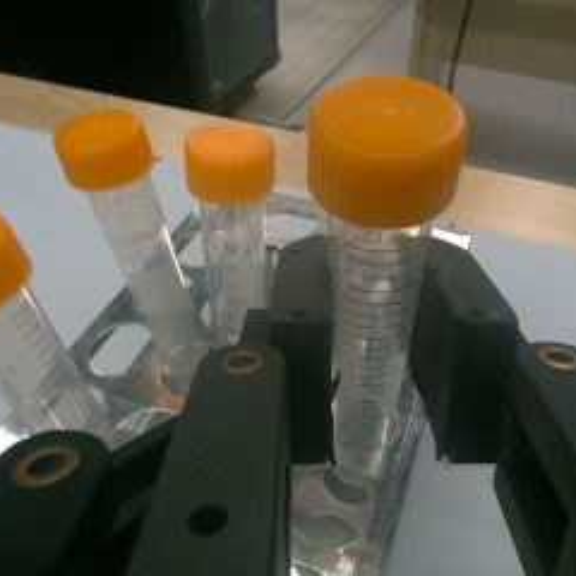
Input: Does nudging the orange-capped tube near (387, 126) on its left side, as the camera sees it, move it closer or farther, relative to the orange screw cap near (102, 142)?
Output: farther
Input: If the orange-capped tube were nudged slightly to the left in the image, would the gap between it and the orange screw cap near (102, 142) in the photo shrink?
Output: yes
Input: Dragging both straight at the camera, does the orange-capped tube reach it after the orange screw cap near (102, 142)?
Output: no
